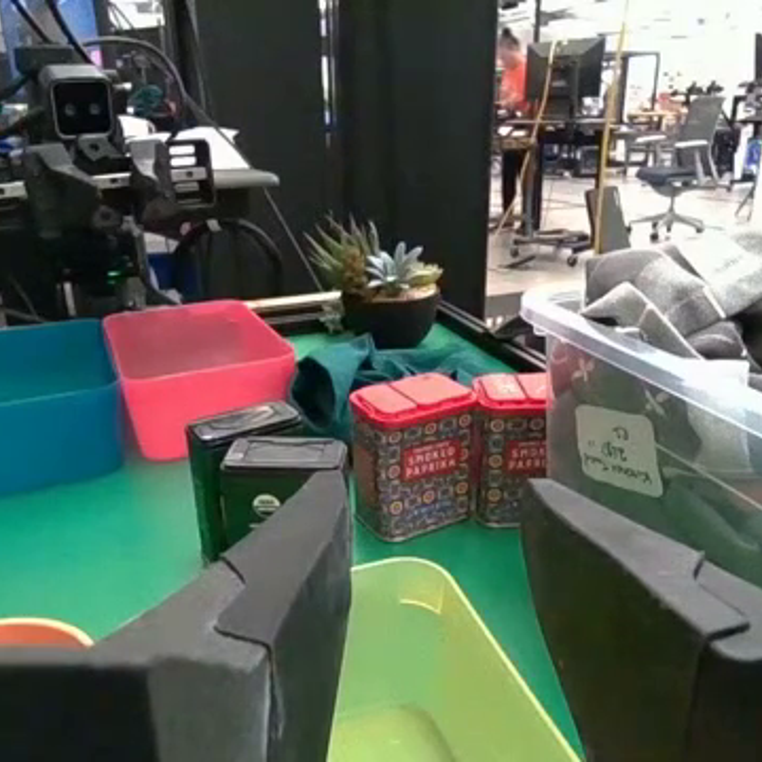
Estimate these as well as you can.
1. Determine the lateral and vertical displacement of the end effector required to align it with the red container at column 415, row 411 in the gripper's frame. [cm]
1.1 cm right / 9.1 cm down
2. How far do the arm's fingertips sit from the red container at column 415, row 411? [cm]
26.8 cm
